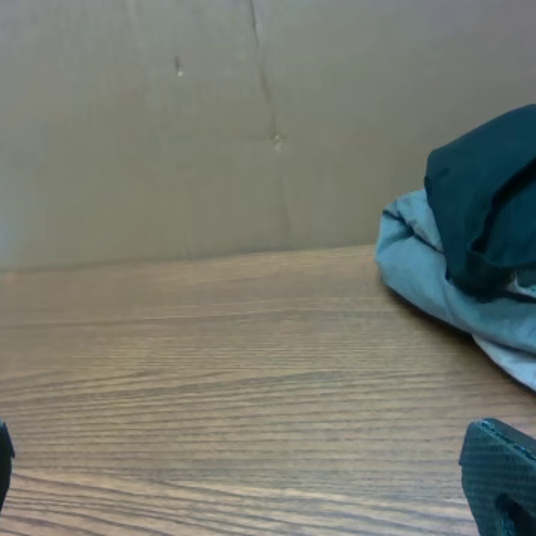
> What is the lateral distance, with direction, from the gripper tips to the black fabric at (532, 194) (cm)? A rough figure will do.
right by 20 cm
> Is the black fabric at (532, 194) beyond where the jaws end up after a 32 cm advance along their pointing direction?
no
